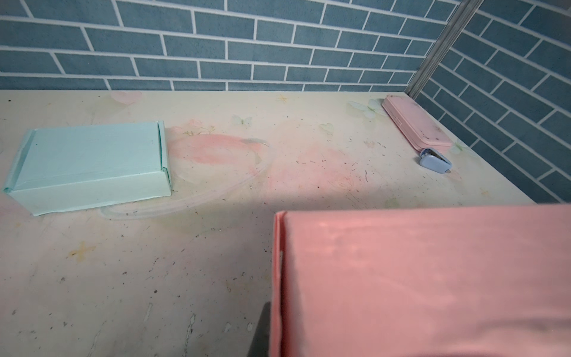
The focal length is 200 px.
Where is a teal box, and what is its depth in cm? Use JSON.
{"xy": [78, 167], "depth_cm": 24.3}
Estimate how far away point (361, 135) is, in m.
0.476
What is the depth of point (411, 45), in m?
0.599
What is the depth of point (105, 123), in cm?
35.1
